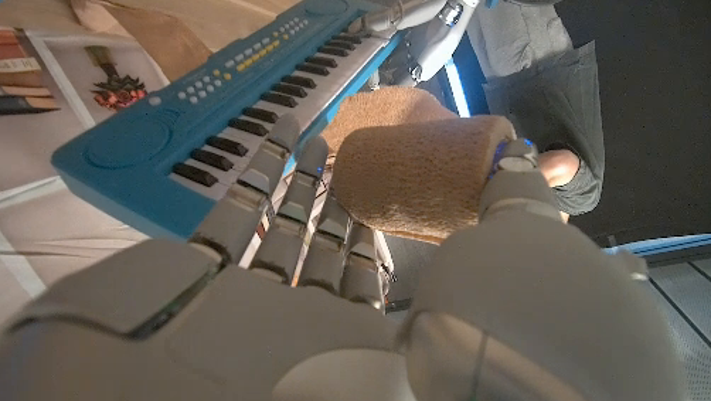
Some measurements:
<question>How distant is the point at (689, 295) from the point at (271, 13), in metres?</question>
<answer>~2.216 m</answer>
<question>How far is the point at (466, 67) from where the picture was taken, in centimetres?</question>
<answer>~179.4 cm</answer>
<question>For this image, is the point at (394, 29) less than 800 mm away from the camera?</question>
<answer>yes</answer>
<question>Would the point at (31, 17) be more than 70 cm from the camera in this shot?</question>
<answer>no</answer>
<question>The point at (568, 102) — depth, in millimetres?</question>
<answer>~1293 mm</answer>
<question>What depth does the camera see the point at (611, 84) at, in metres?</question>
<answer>~1.533 m</answer>
